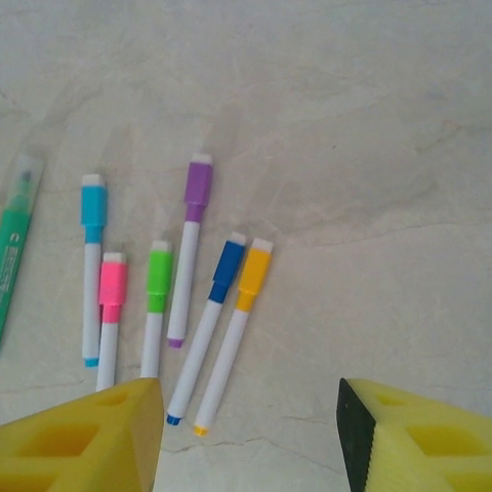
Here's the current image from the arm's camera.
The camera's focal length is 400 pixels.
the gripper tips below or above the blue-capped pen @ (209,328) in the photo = below
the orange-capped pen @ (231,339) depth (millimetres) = 223
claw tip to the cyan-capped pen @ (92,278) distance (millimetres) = 172
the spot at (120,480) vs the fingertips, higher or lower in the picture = lower
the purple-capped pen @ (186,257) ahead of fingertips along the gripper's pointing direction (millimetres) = 137
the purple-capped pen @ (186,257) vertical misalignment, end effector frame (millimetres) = down 35
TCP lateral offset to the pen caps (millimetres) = left 28
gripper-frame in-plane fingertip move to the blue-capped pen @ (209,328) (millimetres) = left 21 / down 68
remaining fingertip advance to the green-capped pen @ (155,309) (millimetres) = 123
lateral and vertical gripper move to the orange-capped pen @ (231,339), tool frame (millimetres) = left 9 / down 72
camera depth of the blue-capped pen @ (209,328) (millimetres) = 226
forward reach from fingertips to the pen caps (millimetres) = 157
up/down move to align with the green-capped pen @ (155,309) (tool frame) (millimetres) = down 61
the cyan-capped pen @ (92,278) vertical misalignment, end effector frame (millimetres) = down 49
